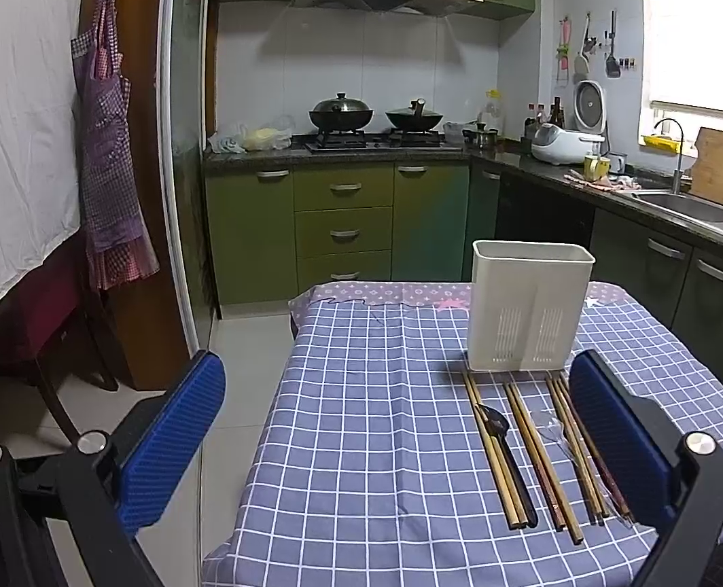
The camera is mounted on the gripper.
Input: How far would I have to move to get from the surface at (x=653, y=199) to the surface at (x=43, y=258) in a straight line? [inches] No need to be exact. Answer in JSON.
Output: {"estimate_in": 73}
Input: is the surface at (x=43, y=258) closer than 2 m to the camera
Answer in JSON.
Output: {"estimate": true}
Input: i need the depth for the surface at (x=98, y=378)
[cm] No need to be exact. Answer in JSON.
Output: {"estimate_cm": 153}
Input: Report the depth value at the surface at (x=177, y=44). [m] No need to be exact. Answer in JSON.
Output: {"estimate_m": 1.18}
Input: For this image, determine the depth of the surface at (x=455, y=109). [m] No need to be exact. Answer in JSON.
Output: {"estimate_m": 2.35}
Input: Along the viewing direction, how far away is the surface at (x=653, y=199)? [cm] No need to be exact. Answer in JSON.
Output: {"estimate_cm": 114}
